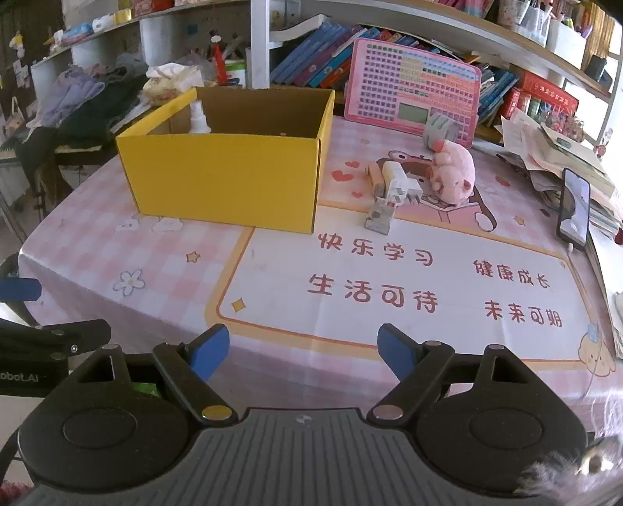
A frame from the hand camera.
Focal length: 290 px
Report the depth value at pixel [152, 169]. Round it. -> 30 centimeters.
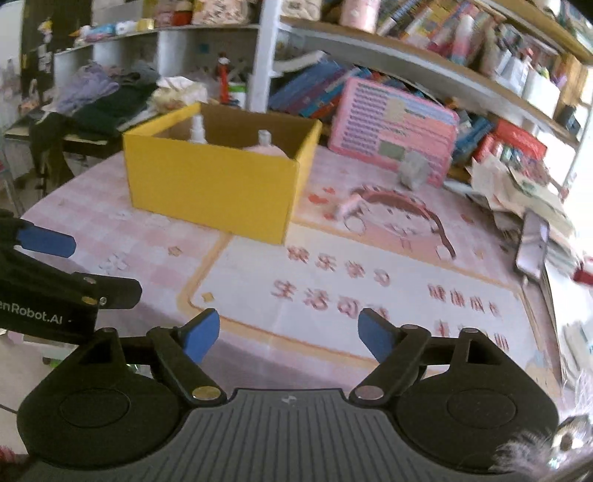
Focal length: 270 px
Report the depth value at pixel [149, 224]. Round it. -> 35 centimeters.
